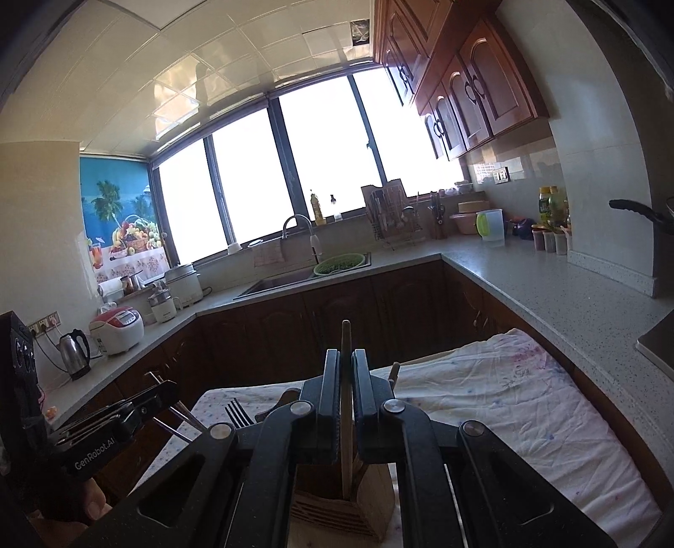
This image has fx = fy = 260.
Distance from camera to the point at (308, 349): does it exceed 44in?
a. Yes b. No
a
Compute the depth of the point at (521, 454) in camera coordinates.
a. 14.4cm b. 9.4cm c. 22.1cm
c
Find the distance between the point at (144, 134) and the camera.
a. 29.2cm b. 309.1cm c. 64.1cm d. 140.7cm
d
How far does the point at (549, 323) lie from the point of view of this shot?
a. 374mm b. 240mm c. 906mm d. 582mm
a
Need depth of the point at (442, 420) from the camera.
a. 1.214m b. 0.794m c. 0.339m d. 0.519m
c
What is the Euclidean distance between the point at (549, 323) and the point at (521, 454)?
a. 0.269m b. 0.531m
a
